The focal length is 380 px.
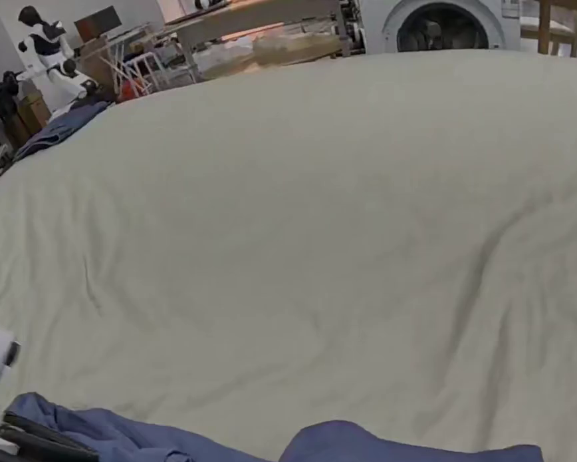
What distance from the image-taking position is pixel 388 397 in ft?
0.75

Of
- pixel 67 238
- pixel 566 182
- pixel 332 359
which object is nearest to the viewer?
pixel 332 359

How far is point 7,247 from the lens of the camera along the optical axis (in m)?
0.56

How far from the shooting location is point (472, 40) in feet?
4.21

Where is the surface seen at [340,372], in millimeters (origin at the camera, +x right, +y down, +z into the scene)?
(38, 99, 252)

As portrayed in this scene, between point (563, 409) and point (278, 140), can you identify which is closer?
point (563, 409)

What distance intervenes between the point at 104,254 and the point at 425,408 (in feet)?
1.33

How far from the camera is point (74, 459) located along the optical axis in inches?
6.67

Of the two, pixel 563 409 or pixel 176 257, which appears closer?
pixel 563 409

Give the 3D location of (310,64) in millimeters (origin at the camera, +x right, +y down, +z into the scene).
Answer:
(57, -443, 956)

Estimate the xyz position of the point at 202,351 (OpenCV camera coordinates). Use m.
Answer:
(-0.071, 0.097, 0.293)

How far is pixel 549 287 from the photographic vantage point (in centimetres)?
26.7

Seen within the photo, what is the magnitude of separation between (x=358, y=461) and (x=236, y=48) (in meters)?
2.20

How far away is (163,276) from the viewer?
381 mm

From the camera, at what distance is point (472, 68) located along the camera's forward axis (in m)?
0.73

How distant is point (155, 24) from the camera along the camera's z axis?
533.8cm

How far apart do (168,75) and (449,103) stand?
4.51 metres

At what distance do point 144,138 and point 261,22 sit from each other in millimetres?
1101

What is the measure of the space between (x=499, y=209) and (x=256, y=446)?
0.32m

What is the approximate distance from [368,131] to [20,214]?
66.7 cm

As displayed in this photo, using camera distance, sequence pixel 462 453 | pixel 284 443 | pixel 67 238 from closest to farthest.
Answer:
1. pixel 462 453
2. pixel 284 443
3. pixel 67 238

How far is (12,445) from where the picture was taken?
153mm

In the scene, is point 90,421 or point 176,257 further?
point 176,257
